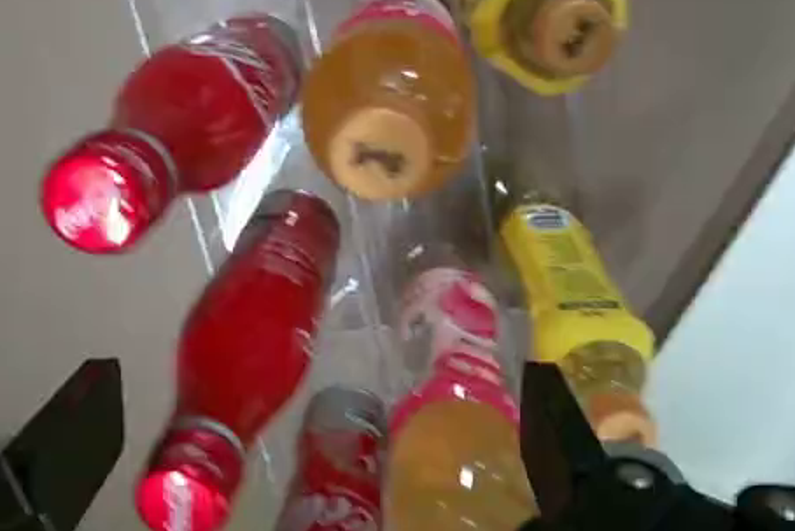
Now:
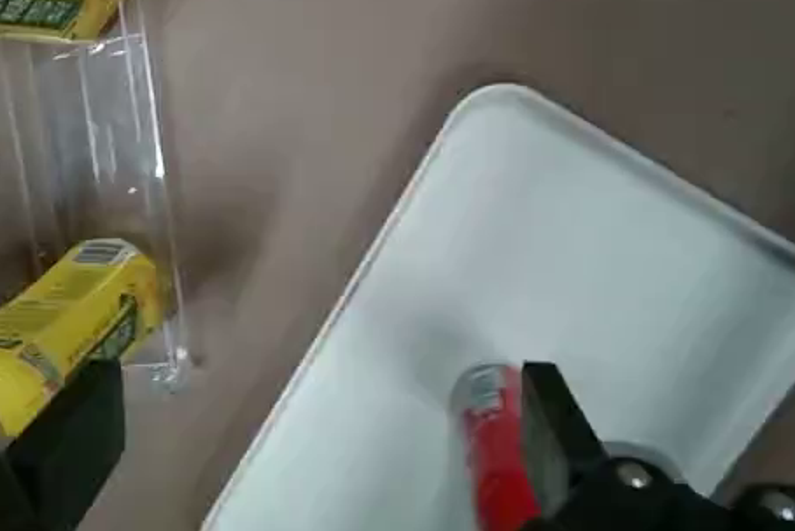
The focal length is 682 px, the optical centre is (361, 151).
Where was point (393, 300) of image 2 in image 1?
[777, 231]
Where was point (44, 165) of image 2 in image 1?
[475, 150]
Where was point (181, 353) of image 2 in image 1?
hidden
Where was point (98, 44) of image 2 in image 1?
hidden
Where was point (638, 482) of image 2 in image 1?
on the gripper
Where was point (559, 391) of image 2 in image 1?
on the gripper
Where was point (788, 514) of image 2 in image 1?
on the gripper
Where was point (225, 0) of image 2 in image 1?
out of view
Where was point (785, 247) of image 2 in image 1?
out of view
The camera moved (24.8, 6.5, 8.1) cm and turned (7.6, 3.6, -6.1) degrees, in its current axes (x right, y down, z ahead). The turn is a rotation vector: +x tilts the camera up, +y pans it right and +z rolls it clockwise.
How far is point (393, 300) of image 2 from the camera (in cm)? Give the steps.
Match in image 1: (777, 231)
Lens distortion: small
With the camera's turn undone = (777, 231) rotated by (-7.6, -3.6, 6.1) degrees = (716, 362)
Shift in x = 716 − 393 = 323 px
Pixels from centre = 716 − 361 = 355 px
Depth = (focal length × move right − pixels from centre × move ahead) / shift = (682 × 24.8 − 355 × 8.1) / 323 = (16913.6 − 2875.5) / 323 = 14038.1 / 323 = 43.5 cm
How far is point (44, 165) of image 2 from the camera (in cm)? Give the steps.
Match in image 1: (475, 150)
Lens distortion: small
With the camera's turn undone = (475, 150) rotated by (-7.6, -3.6, 6.1) degrees = (427, 250)
Shift in x = 427 − 44 = 383 px
Pixels from centre = 427 − 361 = 66 px
Depth = (focal length × move right − pixels from centre × move ahead) / shift = (682 × 24.8 − 66 × 8.1) / 383 = (16913.6 − 534.6) / 383 = 16379 / 383 = 42.8 cm
